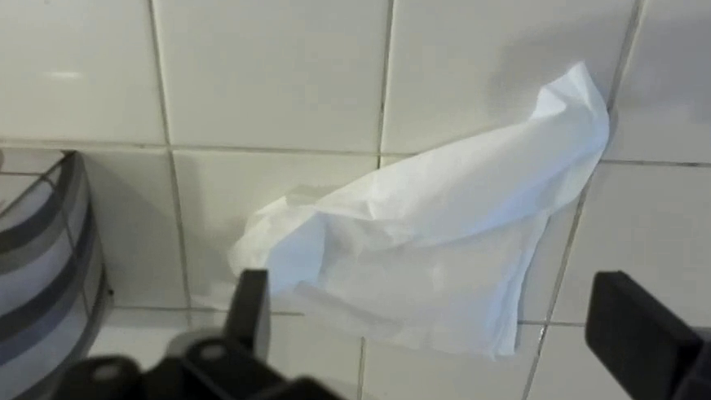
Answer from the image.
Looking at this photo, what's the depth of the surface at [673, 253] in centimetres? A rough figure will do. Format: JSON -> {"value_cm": 35}
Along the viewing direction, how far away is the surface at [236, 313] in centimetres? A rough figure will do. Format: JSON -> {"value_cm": 13}
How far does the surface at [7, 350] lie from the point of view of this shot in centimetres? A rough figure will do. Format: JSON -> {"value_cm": 24}
